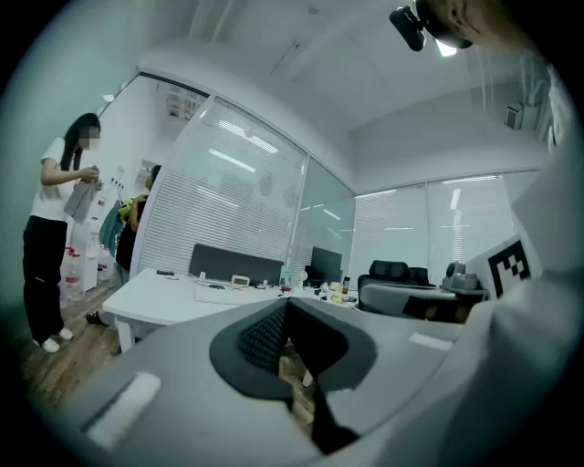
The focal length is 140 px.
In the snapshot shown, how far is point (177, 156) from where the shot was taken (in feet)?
2.657

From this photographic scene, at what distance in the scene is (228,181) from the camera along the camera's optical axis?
3.564 ft

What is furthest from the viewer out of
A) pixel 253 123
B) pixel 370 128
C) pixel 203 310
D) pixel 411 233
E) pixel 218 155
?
pixel 370 128

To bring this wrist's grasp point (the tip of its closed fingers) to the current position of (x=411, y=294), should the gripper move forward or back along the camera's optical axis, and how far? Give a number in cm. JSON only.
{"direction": "back", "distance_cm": 2.8}

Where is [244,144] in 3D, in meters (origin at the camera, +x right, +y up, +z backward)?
(-0.453, 0.854, -1.170)

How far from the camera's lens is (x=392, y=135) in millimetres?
2032

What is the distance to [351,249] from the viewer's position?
2.261 metres

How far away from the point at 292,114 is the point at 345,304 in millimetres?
2312

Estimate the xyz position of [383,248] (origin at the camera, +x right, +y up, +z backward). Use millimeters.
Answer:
(1454, -256, -1911)

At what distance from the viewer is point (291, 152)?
1539mm

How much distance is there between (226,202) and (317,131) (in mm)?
1790

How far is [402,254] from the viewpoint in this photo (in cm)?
168.4

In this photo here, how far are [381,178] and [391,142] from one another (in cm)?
85.0

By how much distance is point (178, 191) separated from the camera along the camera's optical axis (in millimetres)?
837

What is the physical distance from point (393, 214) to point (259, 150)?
2.148 meters

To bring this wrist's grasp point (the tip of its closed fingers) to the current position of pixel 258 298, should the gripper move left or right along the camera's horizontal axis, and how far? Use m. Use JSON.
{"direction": "left", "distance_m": 0.218}

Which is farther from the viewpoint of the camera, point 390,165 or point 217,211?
point 390,165

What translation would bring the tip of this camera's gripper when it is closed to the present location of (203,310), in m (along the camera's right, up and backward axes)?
(-0.387, -0.290, -0.386)

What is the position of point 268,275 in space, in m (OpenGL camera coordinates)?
(-0.203, -0.395, -1.229)

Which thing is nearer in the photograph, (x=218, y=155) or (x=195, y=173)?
(x=195, y=173)

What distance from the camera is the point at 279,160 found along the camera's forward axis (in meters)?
1.428

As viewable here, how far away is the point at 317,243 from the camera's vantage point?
1717 mm

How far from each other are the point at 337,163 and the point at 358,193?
0.720 m

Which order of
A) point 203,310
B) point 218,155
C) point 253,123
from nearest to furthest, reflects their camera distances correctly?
point 203,310 < point 218,155 < point 253,123

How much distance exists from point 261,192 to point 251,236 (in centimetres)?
43.4

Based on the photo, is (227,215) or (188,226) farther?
(227,215)

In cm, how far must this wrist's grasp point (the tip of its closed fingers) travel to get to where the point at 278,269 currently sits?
123.3
